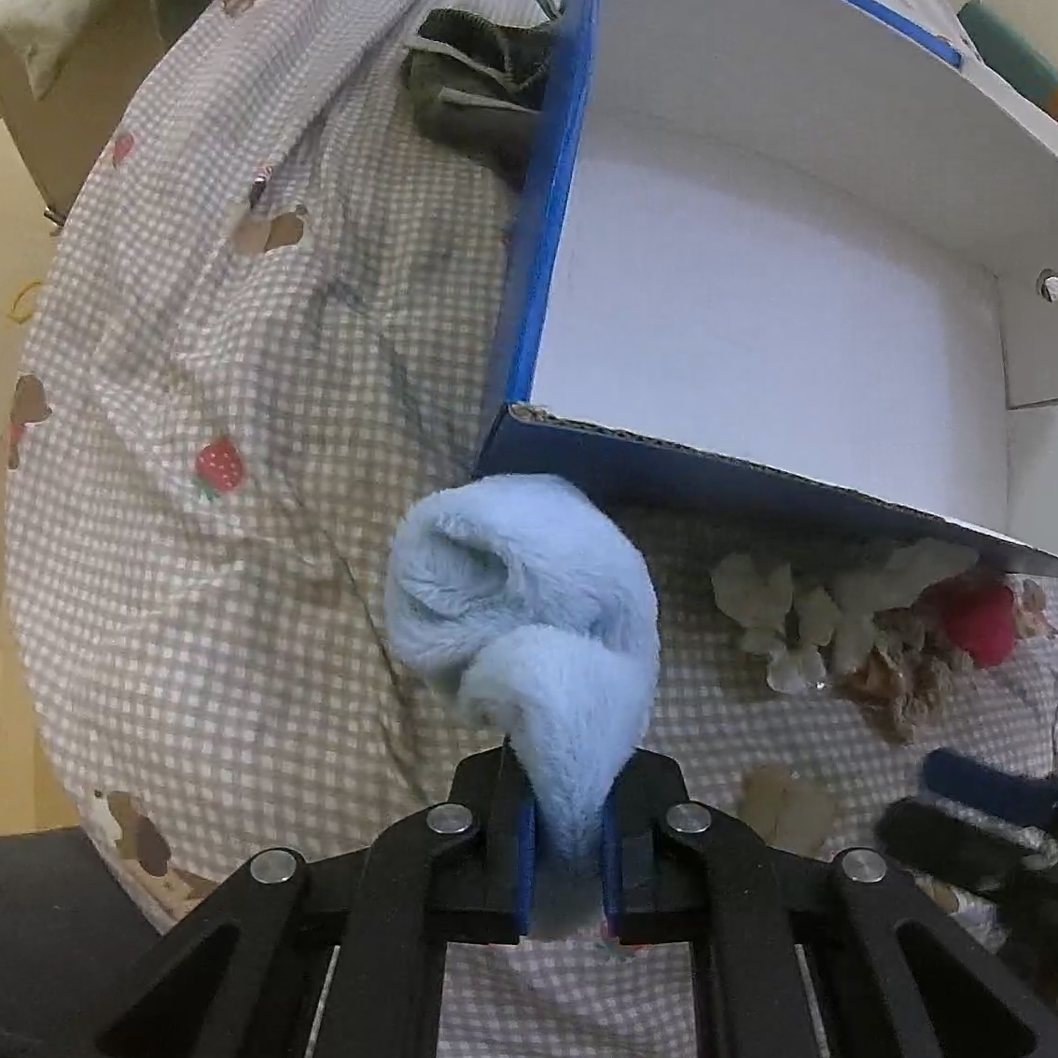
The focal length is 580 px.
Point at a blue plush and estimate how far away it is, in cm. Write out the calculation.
Position in the image: (517, 600)
Edge pixels: (437, 494), (630, 756)
Apparent size = √((630 - 437)² + (756 - 494)²) = 325 px
Physical size ≈ 6.0 cm
Depth = focal length · physical size / apparent size = 580 · 6.0 / 325 = 10.7 cm
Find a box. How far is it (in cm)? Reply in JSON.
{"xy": [797, 238], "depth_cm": 26.0}
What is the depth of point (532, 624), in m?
0.103
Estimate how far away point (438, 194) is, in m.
0.249
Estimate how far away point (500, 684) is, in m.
0.090
